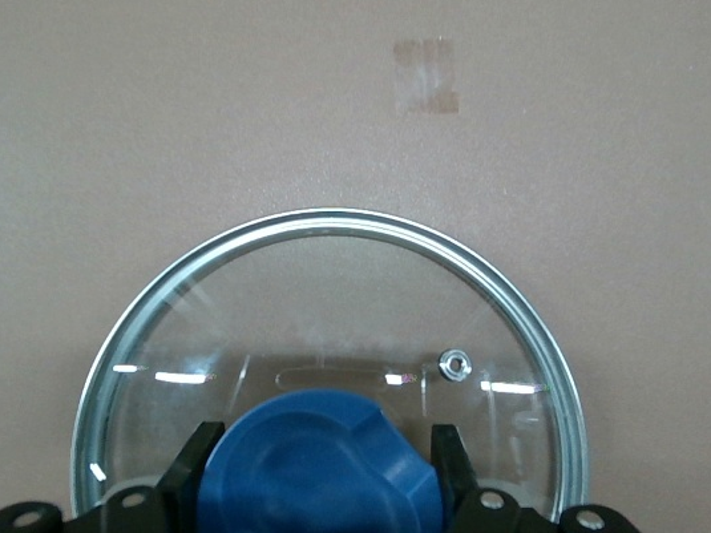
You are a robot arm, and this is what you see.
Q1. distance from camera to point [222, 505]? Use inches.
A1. 4.8 in

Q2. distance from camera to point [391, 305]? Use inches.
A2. 7.2 in

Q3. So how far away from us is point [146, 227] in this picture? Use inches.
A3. 7.3 in

